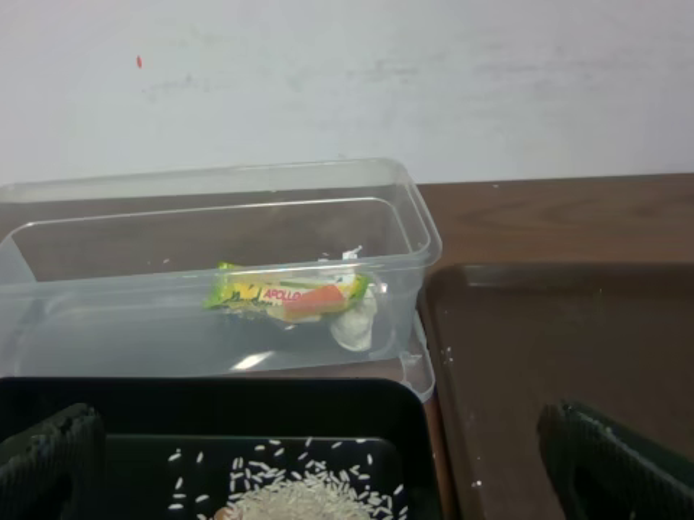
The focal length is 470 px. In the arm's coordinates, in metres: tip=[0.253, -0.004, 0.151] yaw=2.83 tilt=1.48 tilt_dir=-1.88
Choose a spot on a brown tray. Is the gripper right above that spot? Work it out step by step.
Brown tray: pixel (641, 340)
Where the gripper would land: below the image
Gap right in the image ≈ 0.236 m
Gap up in the image ≈ 0.201 m
Image right, in the arm's axes = (cos(yaw), sin(yaw)) = (cos(2.83), sin(2.83)) = (-0.952, 0.307)
Image up, in the arm's axes = (-sin(yaw), cos(yaw)) = (-0.307, -0.952)
Move = gap right × image right + gap up × image up = 0.236 × (-0.952, 0.307) + 0.201 × (-0.307, -0.952) = (-0.286, -0.119) m
New position = tip + move = (0.253, -0.004) + (-0.286, -0.119) = (-0.033, -0.123) m
Length of the move = √((-0.286)² + (-0.119)²) = 0.310 m
Lined up (within 0.02 m)? 0.310 ≥ 0.02, so no
